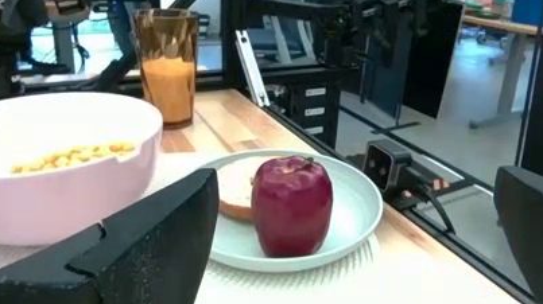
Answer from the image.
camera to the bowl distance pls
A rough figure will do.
417 mm
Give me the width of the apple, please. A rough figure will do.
63 mm
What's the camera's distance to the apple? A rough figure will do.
325 mm
